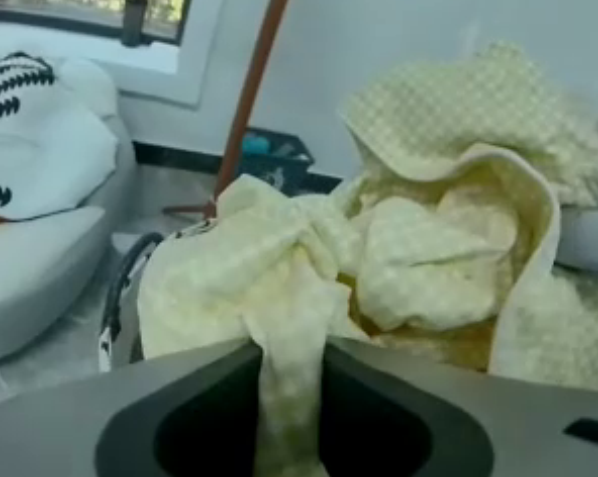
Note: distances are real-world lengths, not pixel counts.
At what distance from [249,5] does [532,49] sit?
1031mm

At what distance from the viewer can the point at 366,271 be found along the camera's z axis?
0.112 m

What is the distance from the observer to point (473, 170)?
0.122 meters

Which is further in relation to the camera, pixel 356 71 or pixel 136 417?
pixel 356 71

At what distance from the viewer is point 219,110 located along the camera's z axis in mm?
967

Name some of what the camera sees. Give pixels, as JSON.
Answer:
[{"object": "garment", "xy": [429, 235]}]

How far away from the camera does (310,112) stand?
3.488 feet

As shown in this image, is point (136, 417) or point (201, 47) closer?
point (136, 417)

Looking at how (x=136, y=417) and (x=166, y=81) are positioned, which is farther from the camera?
(x=166, y=81)

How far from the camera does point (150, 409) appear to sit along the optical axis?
0.064 m

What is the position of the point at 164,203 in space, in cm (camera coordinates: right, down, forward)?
(-45.6, -11.2, 97.2)

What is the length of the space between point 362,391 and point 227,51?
1.010m

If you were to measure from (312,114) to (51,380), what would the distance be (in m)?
1.103

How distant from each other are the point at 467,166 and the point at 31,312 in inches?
25.17

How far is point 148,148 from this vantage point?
39.05 inches

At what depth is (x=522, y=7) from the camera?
2.724 ft

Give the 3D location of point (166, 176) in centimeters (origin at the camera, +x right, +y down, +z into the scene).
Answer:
(-48.9, -21.9, 104.5)

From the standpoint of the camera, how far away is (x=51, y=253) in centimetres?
43.5
